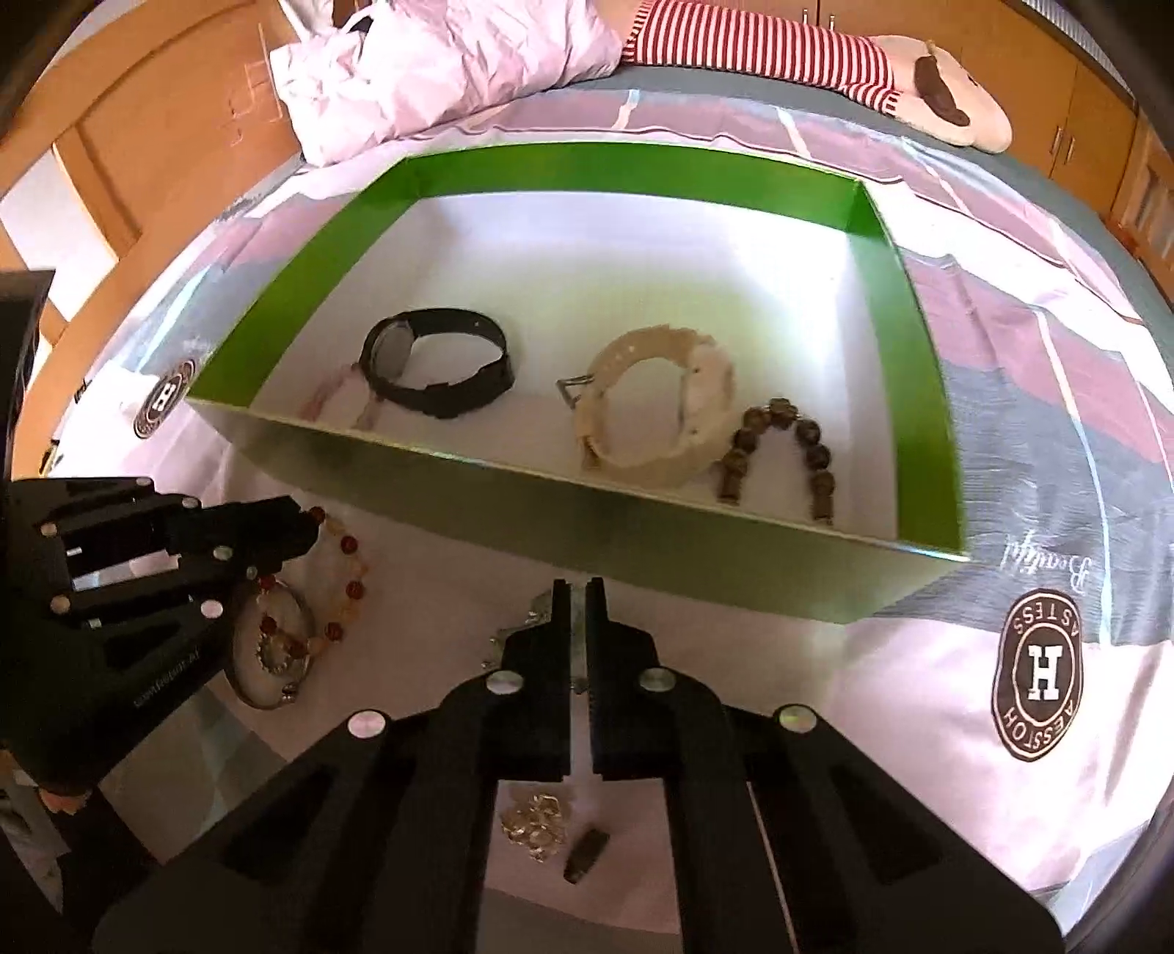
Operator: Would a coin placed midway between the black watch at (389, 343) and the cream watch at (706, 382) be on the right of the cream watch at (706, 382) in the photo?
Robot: no
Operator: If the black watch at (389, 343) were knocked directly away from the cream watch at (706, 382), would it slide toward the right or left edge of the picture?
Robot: left
